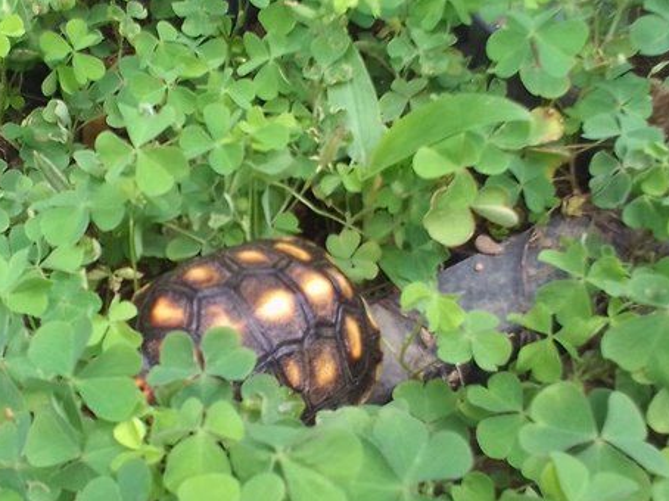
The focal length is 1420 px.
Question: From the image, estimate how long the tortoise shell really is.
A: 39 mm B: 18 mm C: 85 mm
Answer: C: 85 mm

